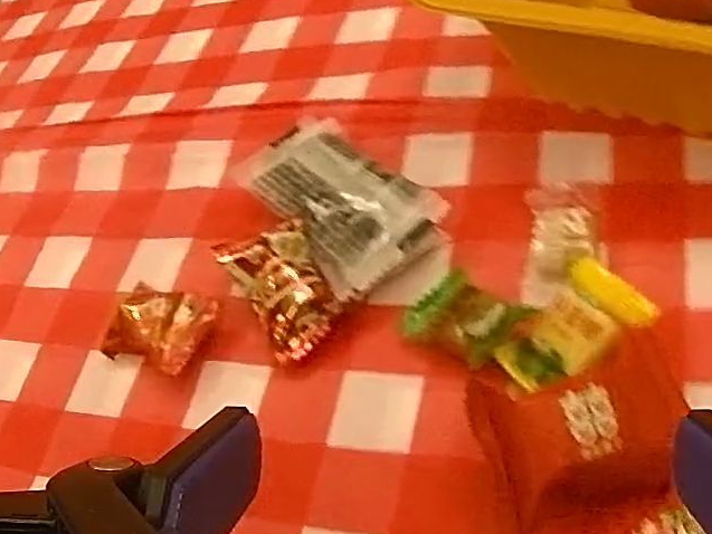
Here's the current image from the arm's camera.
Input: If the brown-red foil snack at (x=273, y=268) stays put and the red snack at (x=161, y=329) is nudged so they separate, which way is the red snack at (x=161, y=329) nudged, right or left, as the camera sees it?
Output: left
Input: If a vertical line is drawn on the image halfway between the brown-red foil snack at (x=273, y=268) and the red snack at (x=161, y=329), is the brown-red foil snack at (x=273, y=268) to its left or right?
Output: right
